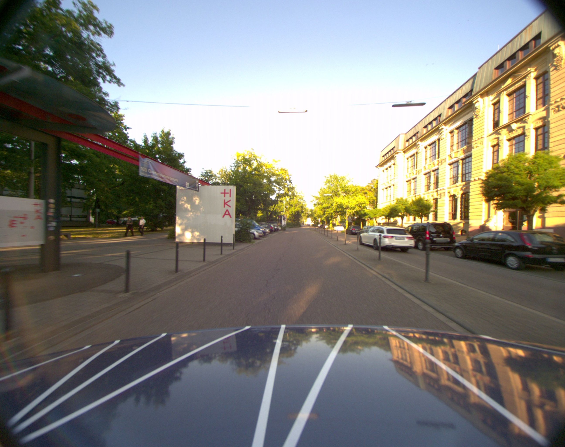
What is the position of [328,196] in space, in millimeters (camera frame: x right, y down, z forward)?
(10710, -7023, 47179)

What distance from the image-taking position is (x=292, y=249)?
1236cm

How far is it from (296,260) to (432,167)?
34.5 m

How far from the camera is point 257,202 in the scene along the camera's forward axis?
32552 mm

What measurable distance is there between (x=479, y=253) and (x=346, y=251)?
552 centimetres

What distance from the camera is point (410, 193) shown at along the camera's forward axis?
40188 mm

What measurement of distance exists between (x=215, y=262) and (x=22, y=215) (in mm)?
5378

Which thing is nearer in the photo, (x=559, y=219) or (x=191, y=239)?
(x=191, y=239)

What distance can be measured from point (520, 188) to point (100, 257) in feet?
76.4

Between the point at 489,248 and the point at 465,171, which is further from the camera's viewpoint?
the point at 465,171

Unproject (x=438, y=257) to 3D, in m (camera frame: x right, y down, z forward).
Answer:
(8.05, 1.66, 10.31)

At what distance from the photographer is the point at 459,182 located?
85.4 ft

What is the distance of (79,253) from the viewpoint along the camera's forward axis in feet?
29.8

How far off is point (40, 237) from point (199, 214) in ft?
26.2

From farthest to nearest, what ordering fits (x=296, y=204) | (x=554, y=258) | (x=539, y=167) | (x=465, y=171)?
(x=296, y=204), (x=465, y=171), (x=539, y=167), (x=554, y=258)

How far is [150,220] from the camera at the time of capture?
2627 centimetres

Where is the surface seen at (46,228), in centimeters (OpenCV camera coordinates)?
(-653, 7, 547)

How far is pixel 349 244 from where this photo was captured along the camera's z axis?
14851mm

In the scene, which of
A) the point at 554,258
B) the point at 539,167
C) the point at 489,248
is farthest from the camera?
the point at 539,167

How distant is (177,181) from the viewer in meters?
10.5

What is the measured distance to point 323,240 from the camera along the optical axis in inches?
697

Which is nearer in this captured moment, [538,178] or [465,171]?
[538,178]

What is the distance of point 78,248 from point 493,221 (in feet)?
114
